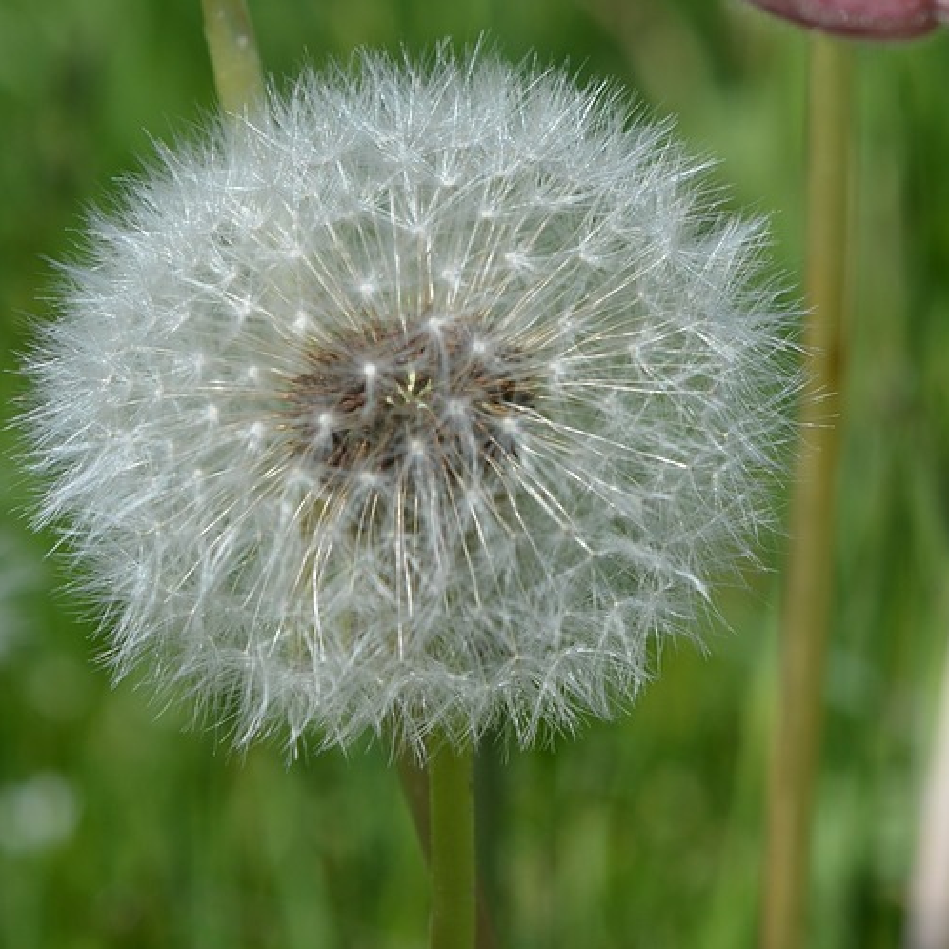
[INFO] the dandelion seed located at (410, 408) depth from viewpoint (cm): 23.7
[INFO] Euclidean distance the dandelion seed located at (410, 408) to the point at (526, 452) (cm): 0.8
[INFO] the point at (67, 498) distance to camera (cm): 23.5
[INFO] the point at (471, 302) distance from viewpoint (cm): 24.0
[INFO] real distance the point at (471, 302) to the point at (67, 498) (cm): 2.7
